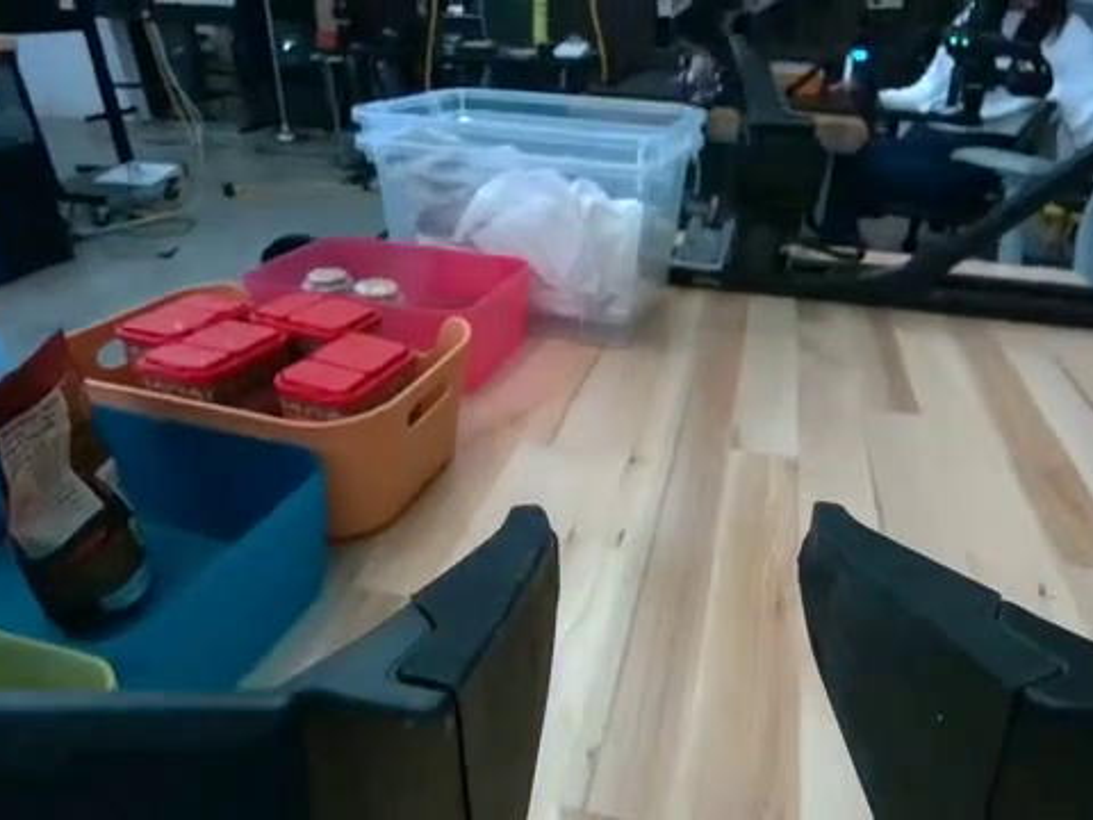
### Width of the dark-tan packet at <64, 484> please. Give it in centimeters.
Around 4.8 cm.

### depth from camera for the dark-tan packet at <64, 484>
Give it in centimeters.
Around 30.3 cm.

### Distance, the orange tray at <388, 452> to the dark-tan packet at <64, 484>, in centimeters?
Around 13.6 cm.

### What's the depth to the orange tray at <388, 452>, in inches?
Around 14.9 in.

